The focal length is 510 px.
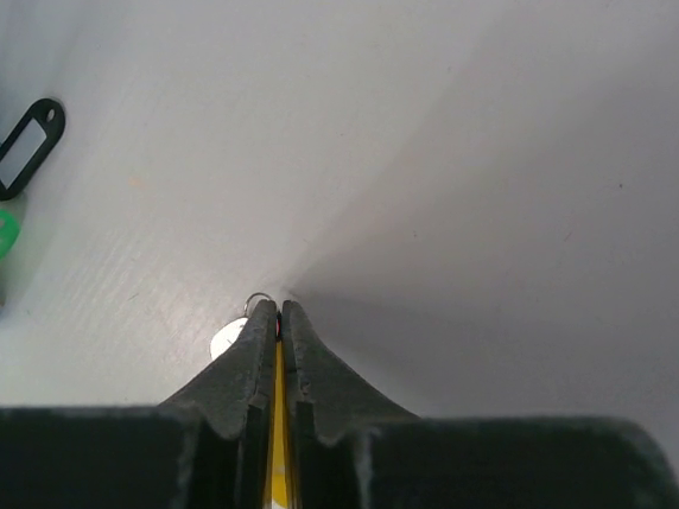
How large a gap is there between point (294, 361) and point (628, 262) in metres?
0.08

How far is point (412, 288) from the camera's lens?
14.2 cm

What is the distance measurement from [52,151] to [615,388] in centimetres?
20.6

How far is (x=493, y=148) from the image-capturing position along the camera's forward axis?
13.7 centimetres

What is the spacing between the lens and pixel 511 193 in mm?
135

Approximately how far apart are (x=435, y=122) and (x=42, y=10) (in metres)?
0.18

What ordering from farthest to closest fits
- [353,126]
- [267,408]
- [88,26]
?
[88,26] → [353,126] → [267,408]

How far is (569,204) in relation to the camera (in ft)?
0.43

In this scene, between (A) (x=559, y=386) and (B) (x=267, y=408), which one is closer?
(B) (x=267, y=408)

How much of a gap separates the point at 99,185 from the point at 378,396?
149 mm

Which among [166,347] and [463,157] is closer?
[463,157]

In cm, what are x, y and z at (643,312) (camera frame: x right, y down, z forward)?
(6.9, 1.3, 12.3)

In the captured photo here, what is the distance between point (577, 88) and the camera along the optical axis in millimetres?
131

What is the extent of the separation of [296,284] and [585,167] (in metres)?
0.08

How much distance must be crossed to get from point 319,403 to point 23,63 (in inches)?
8.37

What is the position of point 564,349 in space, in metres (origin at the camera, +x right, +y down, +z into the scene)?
(0.053, 0.023, 0.128)

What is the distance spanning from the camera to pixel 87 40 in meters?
0.19

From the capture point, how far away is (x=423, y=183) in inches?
5.62

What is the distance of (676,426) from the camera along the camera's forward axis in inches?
4.72

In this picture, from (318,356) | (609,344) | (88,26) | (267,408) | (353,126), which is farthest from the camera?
(88,26)

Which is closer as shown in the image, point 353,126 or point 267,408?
point 267,408

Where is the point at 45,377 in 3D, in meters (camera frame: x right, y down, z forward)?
(-0.115, 0.048, 0.188)

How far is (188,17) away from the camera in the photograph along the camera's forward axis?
175mm
